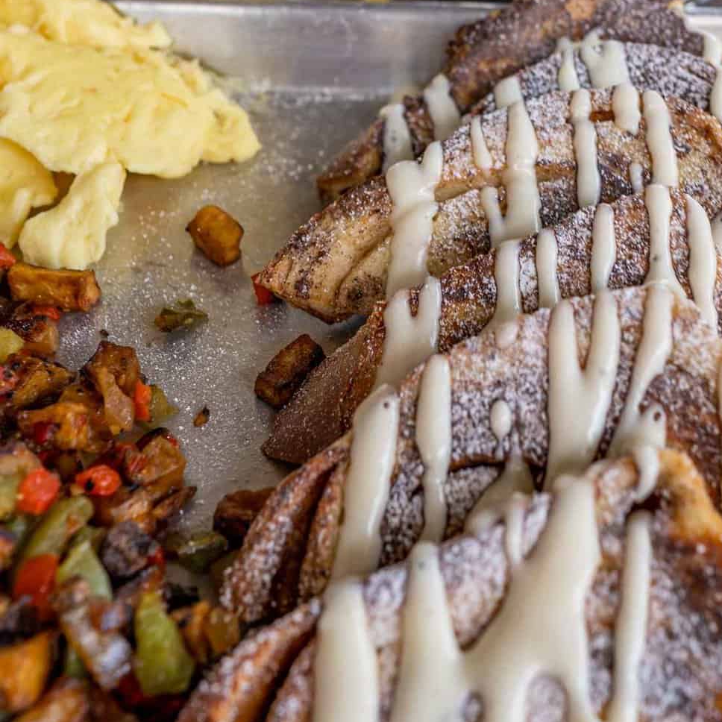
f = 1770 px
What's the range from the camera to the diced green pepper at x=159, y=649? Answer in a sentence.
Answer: From the look of it, the diced green pepper at x=159, y=649 is 31.9 centimetres from the camera.
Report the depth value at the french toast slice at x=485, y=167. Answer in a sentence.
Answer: The distance from the camera to the french toast slice at x=485, y=167 is 40.3 centimetres.
